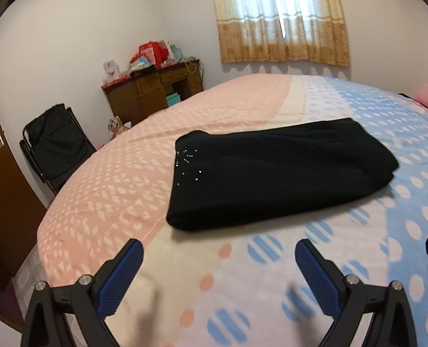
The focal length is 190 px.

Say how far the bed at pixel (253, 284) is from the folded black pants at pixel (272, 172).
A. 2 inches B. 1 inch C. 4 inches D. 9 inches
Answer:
C.
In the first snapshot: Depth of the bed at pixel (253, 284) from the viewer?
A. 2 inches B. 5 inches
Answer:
B.
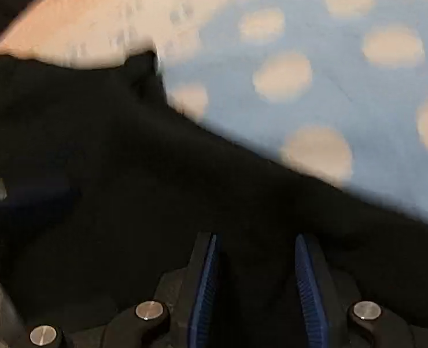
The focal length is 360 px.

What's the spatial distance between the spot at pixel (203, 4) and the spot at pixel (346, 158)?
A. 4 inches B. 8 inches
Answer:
B.
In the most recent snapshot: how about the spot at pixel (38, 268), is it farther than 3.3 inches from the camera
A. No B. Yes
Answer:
B.
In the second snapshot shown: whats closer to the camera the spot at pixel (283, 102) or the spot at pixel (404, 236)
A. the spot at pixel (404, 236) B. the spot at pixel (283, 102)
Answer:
A.
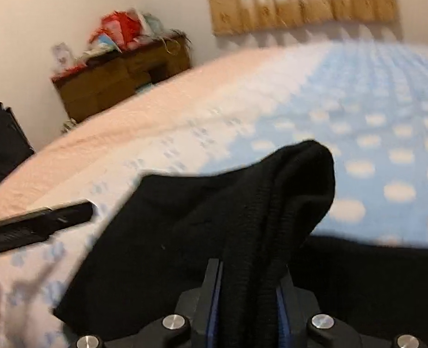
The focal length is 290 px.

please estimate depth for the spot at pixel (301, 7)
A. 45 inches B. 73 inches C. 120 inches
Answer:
B.
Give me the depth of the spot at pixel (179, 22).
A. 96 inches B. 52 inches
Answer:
A.
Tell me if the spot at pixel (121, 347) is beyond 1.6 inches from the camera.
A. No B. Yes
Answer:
B.
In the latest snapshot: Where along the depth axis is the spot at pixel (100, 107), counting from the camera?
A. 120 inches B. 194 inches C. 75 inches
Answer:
C.
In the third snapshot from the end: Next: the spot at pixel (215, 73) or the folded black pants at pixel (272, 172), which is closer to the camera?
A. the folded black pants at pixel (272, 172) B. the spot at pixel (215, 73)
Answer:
A.
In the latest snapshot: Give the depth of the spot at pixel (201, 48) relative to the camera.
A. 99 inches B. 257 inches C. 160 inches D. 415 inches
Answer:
A.
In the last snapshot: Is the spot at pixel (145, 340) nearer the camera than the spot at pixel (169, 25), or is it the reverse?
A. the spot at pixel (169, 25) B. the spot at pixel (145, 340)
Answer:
B.
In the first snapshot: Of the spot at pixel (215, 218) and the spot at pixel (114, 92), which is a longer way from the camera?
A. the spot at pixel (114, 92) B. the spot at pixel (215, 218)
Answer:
A.
